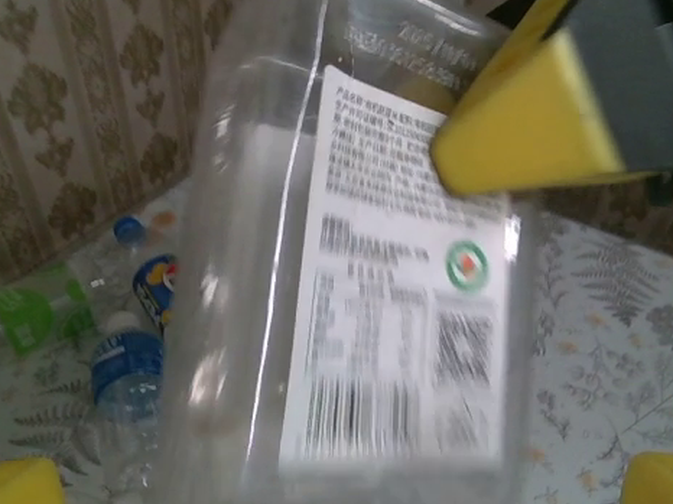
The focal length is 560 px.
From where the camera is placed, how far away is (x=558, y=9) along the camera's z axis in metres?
0.137

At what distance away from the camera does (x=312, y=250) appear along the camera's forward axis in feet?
0.391

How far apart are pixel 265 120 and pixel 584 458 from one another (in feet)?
1.524

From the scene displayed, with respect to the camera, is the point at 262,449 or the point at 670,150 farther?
the point at 670,150

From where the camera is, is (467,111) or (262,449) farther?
(467,111)

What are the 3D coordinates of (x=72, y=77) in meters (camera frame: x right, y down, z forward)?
(-0.273, -0.181, 0.584)

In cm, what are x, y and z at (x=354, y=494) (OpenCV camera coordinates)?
(0.4, 5.2, 11.9)

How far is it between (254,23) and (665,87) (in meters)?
0.101

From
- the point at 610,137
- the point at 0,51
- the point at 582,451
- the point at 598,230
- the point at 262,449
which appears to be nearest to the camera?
the point at 262,449

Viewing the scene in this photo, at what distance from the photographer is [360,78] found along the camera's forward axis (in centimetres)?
13.3

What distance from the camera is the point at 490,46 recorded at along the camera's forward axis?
15.3 centimetres

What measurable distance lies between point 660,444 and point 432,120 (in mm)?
477

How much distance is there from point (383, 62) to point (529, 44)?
1.35 inches

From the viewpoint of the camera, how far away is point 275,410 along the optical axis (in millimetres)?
112

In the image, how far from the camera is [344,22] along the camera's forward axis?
13.1cm

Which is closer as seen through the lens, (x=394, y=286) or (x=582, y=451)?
(x=394, y=286)

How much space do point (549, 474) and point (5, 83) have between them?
0.597m

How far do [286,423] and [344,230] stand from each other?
43mm

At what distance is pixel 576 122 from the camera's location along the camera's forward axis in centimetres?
12.8

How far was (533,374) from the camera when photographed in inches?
21.13

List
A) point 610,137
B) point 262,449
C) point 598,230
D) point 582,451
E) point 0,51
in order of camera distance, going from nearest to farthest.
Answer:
point 262,449, point 610,137, point 582,451, point 0,51, point 598,230

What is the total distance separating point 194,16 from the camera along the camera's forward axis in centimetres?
70.1

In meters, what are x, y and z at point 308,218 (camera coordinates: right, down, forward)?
(-0.006, -0.007, 0.120)
